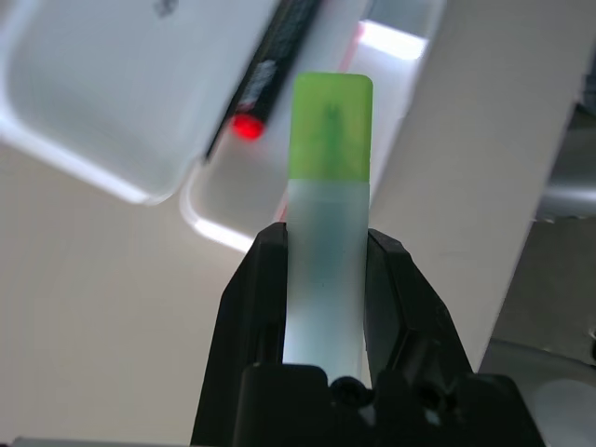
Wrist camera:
Operator: what depth is point (92,379) at
Robot: approximately 0.182 metres
Operator: Does the camera see point (473,275) at a greater distance than the lime-capped white highlighter at (328,214)? (Y/N)
Robot: Y
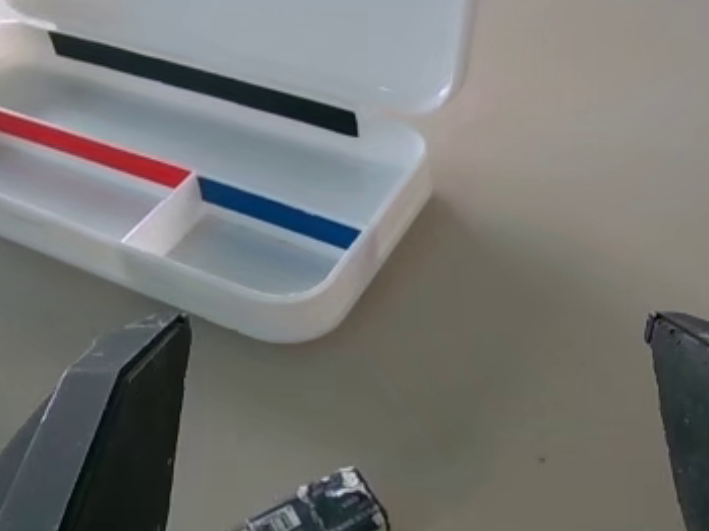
Operator: what depth is the pencil case at (229,95) at
Robot: approximately 0.291 metres
Operator: Does the camera see point (516,19) at a greater distance than point (419,396)? (Y/N)
Robot: Y
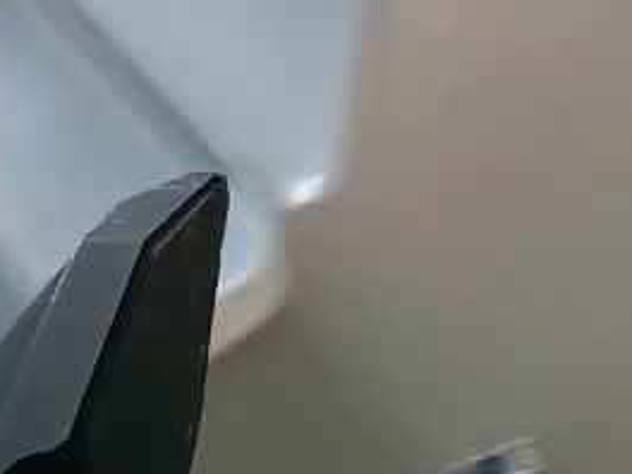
Operator: what depth is point (3,384) at
Robot: approximately 0.087 metres
Operator: Does the camera see point (154,341) at a greater distance than point (487,252)? (Y/N)
Robot: N
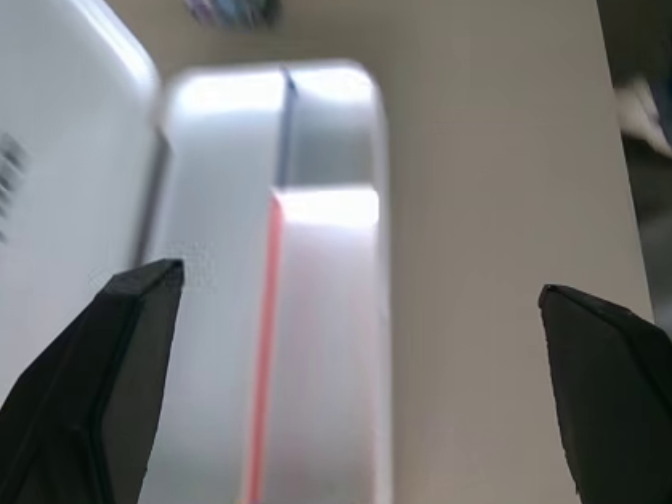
Operator: what depth is point (329,235) at
Robot: approximately 0.230 metres
Operator: Does the camera see point (101,71) at a greater distance than point (643,42)? (Y/N)
Robot: N
